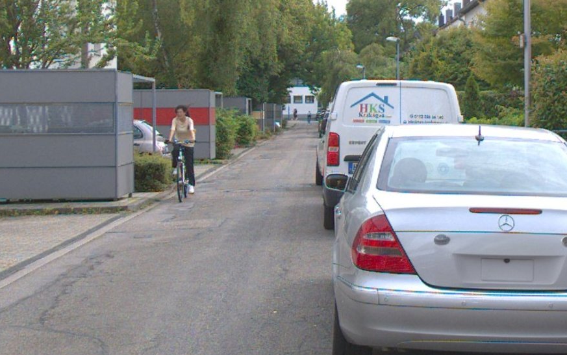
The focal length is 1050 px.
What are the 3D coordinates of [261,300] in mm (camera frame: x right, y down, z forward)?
(-179, 961, 8800)

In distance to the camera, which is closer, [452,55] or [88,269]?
[88,269]

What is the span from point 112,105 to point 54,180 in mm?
1644

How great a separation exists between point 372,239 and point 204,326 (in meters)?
2.67

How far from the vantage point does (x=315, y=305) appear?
8.53m

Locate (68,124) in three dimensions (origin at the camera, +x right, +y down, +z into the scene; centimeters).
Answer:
(-384, -92, 1916)

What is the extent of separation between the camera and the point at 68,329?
8015mm

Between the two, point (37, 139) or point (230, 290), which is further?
point (37, 139)

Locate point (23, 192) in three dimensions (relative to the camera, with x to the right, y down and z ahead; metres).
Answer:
(-4.62, 0.25, 19.22)

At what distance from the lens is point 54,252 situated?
12.9 metres

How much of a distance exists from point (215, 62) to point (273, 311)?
141 feet

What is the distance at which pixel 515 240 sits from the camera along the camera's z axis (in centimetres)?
544

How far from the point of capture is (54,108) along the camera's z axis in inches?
754

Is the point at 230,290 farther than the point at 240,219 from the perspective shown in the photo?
No

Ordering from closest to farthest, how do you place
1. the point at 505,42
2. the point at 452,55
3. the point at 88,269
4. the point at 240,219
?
the point at 88,269 → the point at 240,219 → the point at 505,42 → the point at 452,55

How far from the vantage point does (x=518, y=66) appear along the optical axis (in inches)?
741

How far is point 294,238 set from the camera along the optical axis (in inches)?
512

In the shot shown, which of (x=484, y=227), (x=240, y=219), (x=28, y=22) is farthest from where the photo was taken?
(x=28, y=22)

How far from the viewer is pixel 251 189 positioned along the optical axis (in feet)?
72.5

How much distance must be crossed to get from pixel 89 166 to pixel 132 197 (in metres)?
1.54

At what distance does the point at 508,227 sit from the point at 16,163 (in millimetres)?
15025

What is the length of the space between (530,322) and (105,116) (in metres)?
14.6

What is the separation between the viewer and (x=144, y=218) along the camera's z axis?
1706cm
